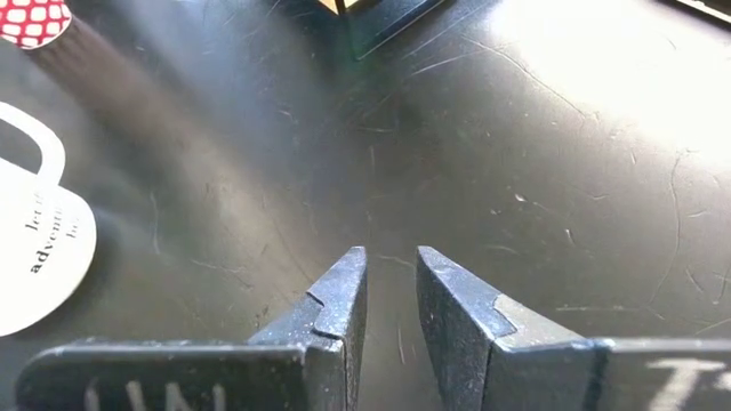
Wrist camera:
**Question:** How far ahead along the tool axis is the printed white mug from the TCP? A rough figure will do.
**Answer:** 0.10 meters

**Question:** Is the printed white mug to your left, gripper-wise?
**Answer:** yes

